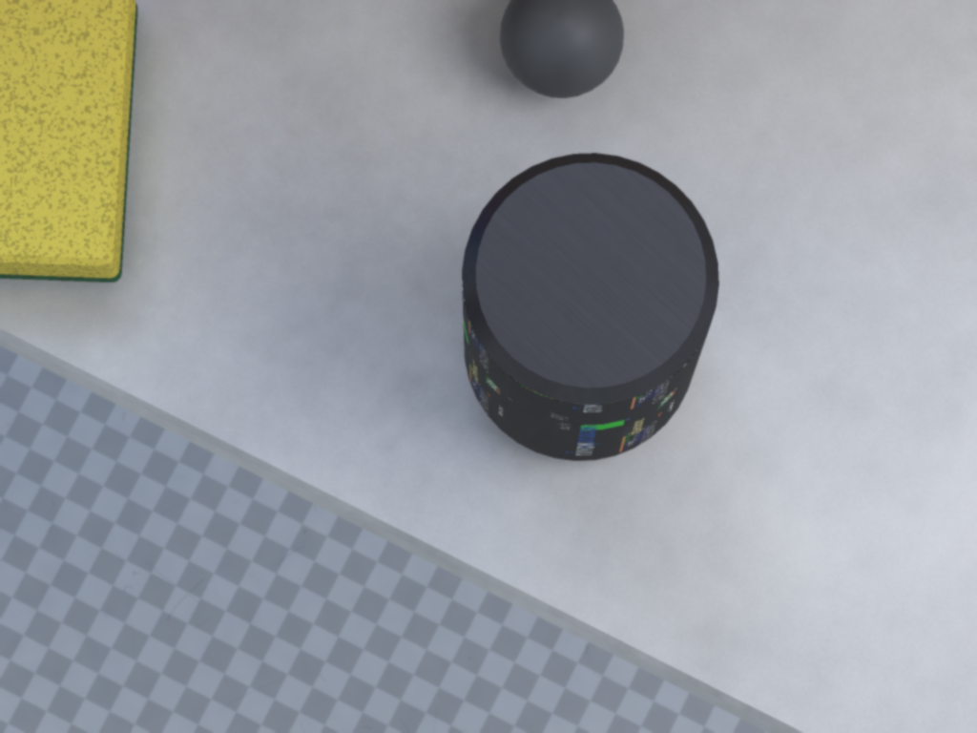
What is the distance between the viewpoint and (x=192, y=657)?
1.67 metres

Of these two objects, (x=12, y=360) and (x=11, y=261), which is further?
(x=12, y=360)

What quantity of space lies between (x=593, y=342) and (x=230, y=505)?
0.81 metres

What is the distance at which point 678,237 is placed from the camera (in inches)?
35.75

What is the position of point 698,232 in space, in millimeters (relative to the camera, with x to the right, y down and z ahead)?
(60, -38, 909)

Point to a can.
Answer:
(586, 304)

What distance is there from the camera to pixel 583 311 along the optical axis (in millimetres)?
904

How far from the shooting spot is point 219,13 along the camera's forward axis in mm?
1035

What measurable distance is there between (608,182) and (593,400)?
0.207ft

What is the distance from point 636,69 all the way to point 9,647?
751 millimetres

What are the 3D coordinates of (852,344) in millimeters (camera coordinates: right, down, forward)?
(117, -7, 1014)

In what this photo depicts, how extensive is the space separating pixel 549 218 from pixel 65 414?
0.83m

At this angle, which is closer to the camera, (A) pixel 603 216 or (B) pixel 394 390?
(A) pixel 603 216

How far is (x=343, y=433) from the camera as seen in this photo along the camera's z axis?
1009 mm

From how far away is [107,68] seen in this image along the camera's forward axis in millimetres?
1003

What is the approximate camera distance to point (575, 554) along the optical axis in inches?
39.43

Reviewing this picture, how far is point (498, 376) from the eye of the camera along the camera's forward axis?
3.020ft

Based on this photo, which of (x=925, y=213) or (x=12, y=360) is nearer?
(x=925, y=213)
